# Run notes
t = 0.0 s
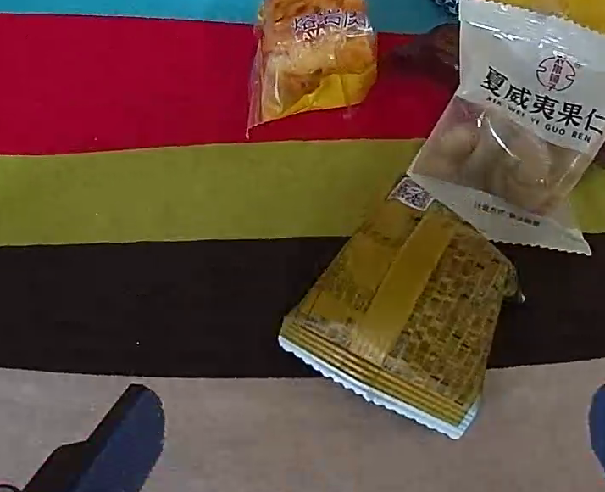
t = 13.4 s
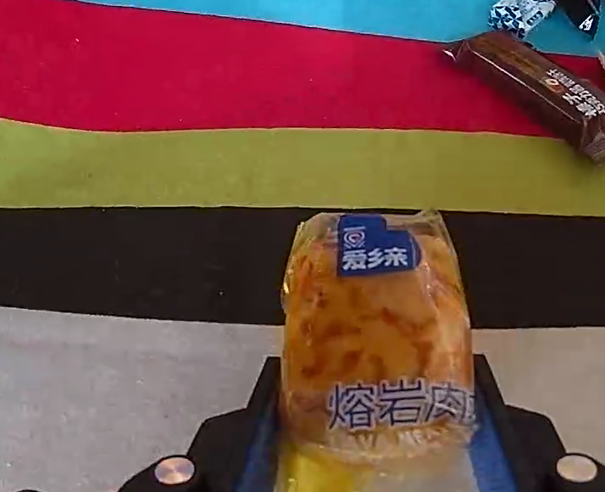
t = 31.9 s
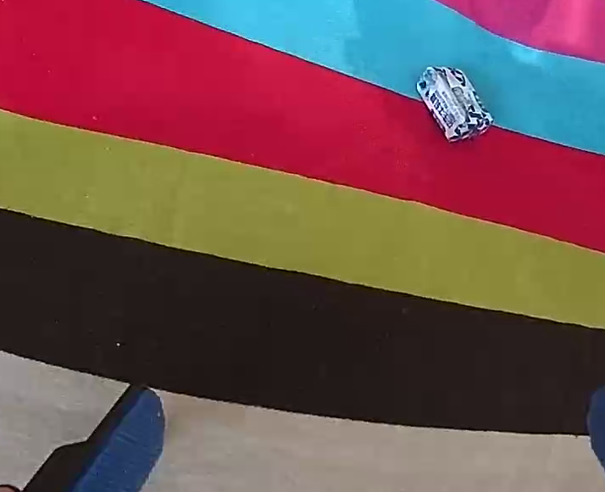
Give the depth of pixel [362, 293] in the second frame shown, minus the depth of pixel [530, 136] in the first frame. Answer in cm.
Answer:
-4.4 centimeters
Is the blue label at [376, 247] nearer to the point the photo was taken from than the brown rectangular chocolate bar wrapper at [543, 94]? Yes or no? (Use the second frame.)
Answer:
yes
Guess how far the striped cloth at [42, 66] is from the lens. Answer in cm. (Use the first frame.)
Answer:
19.3 centimeters
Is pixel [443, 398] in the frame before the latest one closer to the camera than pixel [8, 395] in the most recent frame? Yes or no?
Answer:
yes
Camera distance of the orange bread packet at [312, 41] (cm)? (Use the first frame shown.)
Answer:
16.1 centimeters
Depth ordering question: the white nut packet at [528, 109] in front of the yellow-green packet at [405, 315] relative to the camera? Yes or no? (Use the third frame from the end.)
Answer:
no
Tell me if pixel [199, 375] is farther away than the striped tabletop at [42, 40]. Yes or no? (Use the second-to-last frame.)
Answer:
no
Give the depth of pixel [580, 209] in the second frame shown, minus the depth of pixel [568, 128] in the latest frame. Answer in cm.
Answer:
-8.3 centimeters
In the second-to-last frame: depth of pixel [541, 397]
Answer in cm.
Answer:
12.2 centimeters
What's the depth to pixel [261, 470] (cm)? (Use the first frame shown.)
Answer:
11.9 centimeters
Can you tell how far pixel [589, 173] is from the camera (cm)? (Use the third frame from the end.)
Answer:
16.7 centimeters
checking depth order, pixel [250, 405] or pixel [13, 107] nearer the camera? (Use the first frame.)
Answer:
pixel [250, 405]
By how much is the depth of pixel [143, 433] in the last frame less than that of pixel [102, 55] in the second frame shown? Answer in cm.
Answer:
10.9 centimeters
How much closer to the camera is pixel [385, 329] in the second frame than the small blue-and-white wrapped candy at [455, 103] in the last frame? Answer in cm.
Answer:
12.3 centimeters
